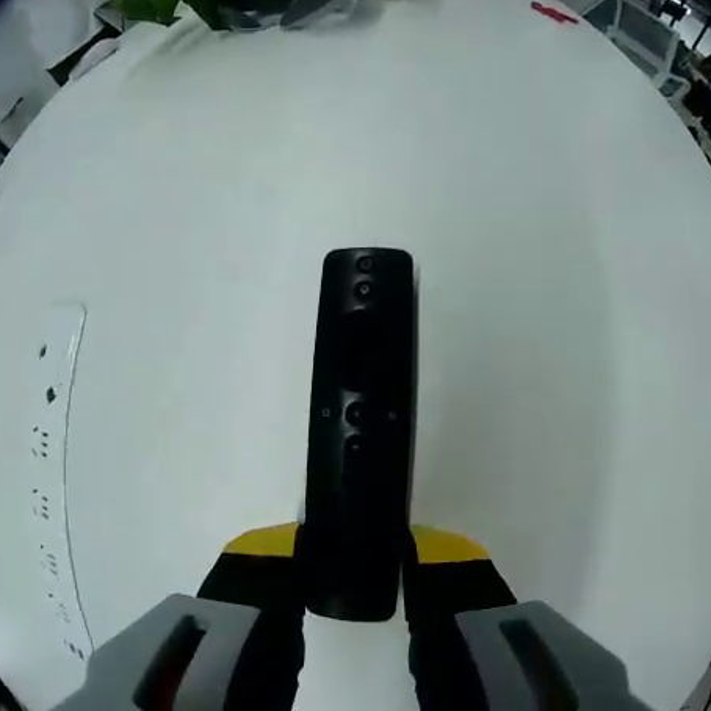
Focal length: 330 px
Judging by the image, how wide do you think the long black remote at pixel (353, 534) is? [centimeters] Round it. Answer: 4 cm
